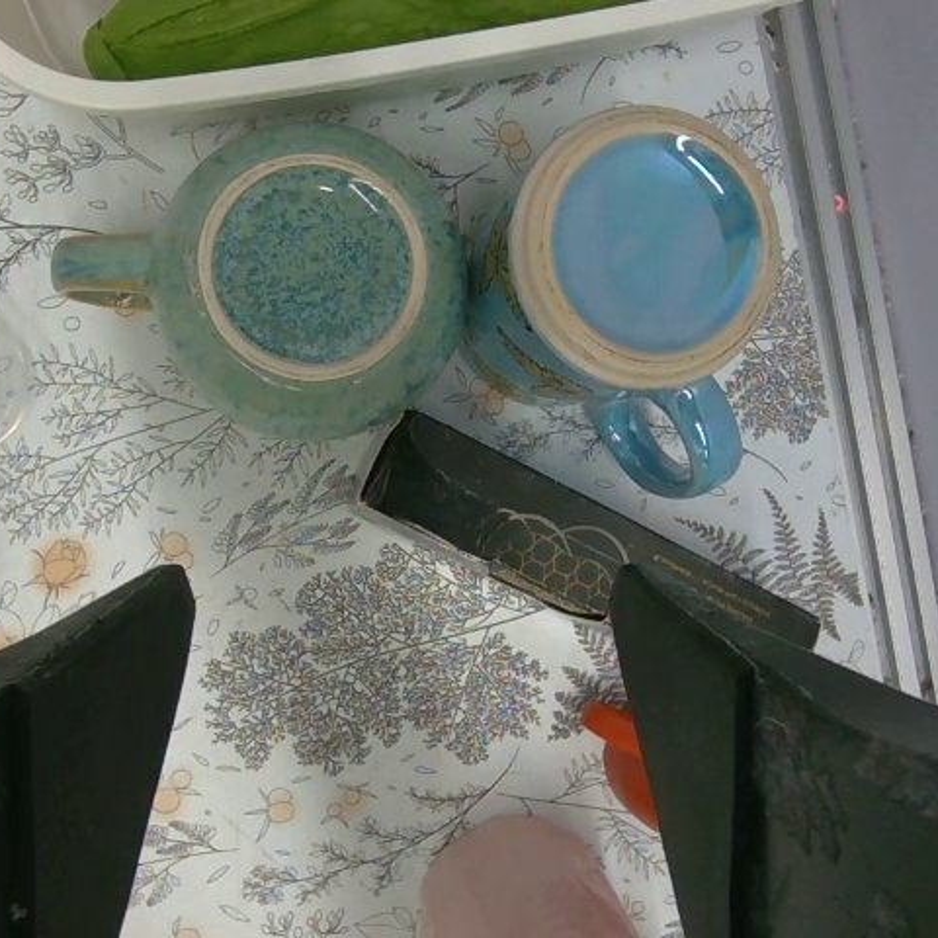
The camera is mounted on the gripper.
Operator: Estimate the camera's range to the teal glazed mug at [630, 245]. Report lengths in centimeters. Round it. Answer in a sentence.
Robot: Its depth is about 25 cm.
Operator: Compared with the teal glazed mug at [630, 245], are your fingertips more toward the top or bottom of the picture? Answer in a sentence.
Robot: The fingertips are nearer the bottom of the picture than the teal glazed mug at [630, 245].
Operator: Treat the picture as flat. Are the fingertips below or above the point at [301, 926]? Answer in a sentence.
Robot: The fingertips appear above the point at [301, 926] in the picture.
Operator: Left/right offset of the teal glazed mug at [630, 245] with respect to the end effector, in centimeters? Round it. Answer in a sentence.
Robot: I'd say 7 cm right.
